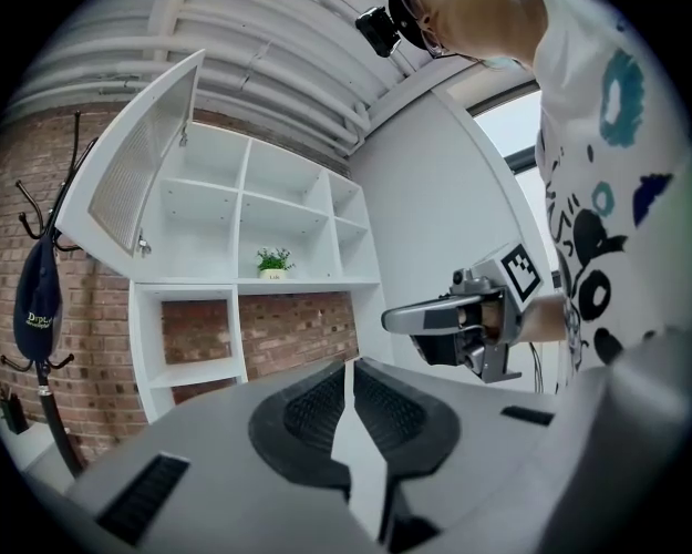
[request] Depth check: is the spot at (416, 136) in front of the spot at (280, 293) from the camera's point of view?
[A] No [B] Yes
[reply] A
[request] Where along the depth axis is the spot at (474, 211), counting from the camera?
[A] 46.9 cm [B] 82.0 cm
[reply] B
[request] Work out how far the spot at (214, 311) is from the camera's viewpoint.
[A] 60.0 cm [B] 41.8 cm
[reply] A
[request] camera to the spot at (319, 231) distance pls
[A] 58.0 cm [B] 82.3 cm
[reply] B
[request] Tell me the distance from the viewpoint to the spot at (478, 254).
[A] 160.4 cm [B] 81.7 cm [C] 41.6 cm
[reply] B
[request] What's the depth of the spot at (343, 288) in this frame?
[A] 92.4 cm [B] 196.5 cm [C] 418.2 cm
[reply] A
